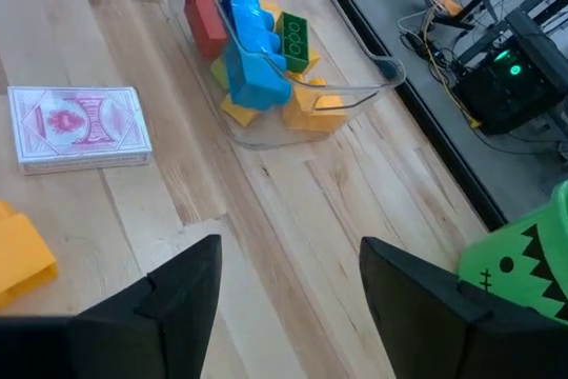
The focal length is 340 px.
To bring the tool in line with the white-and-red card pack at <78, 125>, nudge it left.
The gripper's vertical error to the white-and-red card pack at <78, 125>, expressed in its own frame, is 10 mm up.
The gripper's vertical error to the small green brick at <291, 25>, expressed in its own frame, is 94 mm up.
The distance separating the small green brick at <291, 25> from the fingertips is 339 mm.
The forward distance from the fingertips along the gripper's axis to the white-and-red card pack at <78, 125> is 166 mm.
